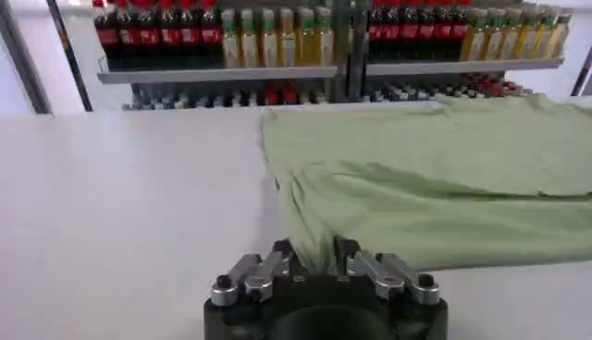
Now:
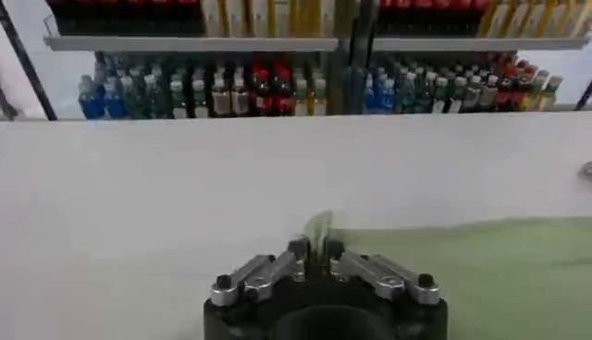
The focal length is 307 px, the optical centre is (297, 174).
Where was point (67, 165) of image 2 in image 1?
[138, 131]
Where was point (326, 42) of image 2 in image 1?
[327, 70]
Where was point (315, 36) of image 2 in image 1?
[317, 65]
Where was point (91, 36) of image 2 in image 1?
[134, 71]
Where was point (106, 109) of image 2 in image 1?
hidden
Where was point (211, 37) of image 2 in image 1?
[231, 69]
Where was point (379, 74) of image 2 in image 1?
[376, 96]
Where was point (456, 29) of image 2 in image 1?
[440, 54]
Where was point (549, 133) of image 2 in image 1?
[486, 111]
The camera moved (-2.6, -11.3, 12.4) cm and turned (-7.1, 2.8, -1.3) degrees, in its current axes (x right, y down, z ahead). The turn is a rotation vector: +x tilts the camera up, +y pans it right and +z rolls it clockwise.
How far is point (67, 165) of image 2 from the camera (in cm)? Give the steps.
Same point in image 1: (138, 131)
Lens distortion: small
With the camera's turn undone = (138, 131) rotated by (7.1, -2.8, 1.3) degrees = (115, 86)
Disparity in y = 86 − 165 = -79 px
Pixels from centre = 86 − 174 = -88 px
Depth = (focal length × move down − pixels from centre × move ahead) / disparity = (307 × (-11.3) − (-88) × 12.4) / (-79) = (-3469.1 − (-1091.2)) / (-79) = -2377.9 / (-79) = 30.1 cm
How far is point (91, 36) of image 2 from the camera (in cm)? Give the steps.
Same point in image 1: (134, 71)
Lens distortion: small
With the camera's turn undone = (134, 71) rotated by (7.1, -2.8, 1.3) degrees = (108, 19)
Disparity in x = 108 − 91 = 17 px
Pixels from centre = 108 − 297 = -189 px
Depth = (focal length × move right − pixels from centre × move ahead) / disparity = (307 × (-2.6) − (-189) × 12.4) / 17 = (-798.2 − (-2343.6)) / 17 = 1545.4 / 17 = 90.9 cm
